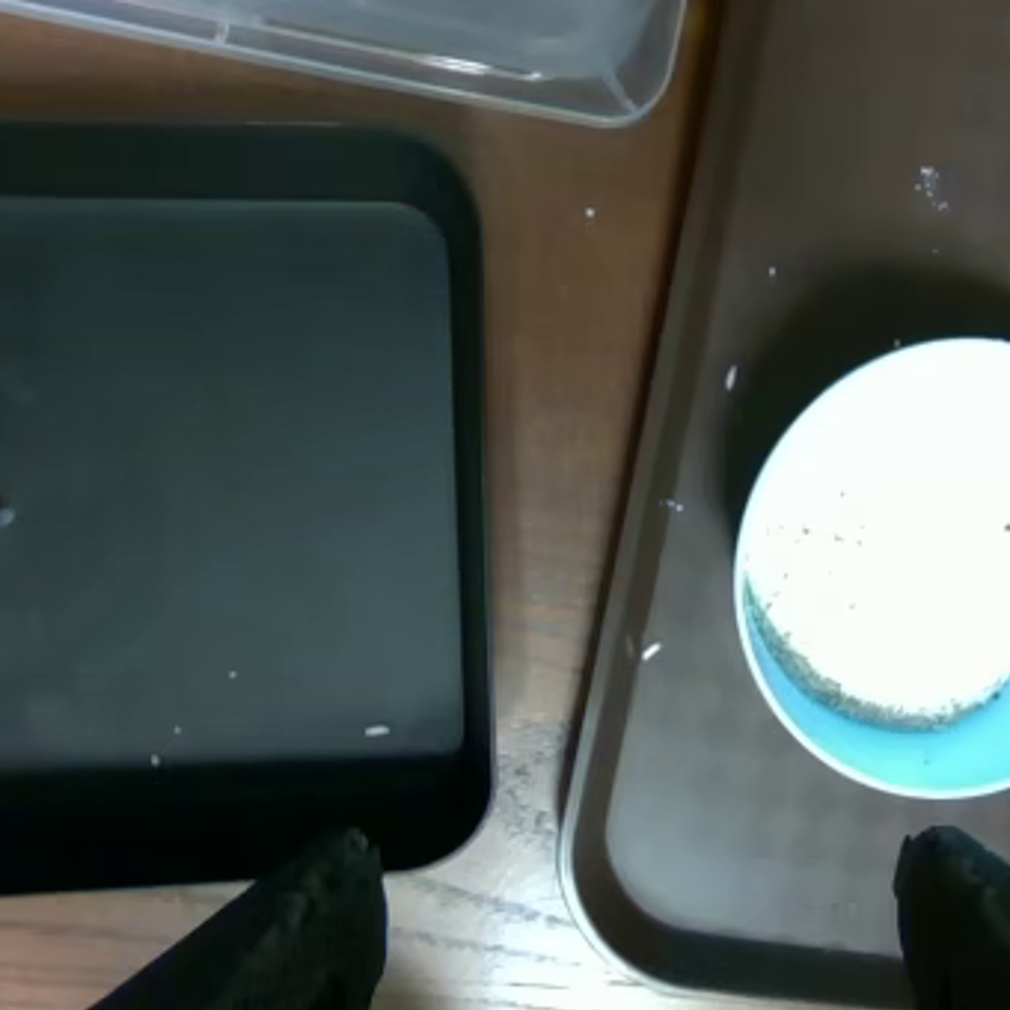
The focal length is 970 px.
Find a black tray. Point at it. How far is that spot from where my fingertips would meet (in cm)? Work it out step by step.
Where the fingertips would meet: at (624, 878), depth ≈ 9.5 cm
Black tray: at (102, 328), depth ≈ 26.0 cm
Forward = object depth - fingertip depth = 26.0 - 9.5 = 16.5 cm
Right of the fingertips ≈ -14.3 cm
Down from the fingertips ≈ -9.0 cm
Total distance = √(forward² + right² + down²) = √(16.5² + (-14.3)² + (-9.0)²) = 23.6 cm
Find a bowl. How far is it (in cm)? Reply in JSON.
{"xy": [955, 559], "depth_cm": 28.7}
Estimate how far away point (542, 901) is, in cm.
29.6
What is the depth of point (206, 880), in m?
0.271
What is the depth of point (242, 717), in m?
0.276
